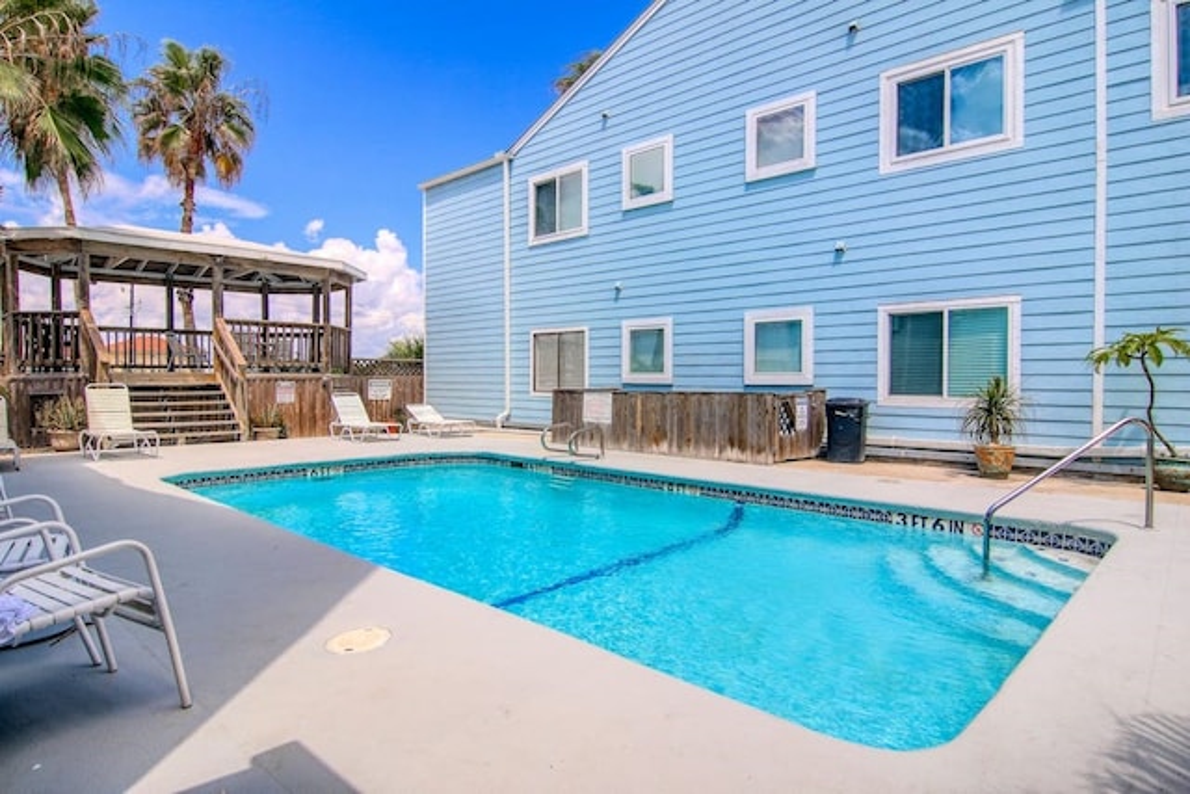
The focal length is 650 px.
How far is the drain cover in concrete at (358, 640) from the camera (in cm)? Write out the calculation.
Edges: (326, 644), (391, 637)
Actual span ≈ 29.9 cm
Span in the image = √((391 − 326)² + (644 − 637)²) = 65 px
Distance from the camera = focal length × actual span ÷ span in the image = 650 × 29.9 ÷ 65 = 299.0 cm
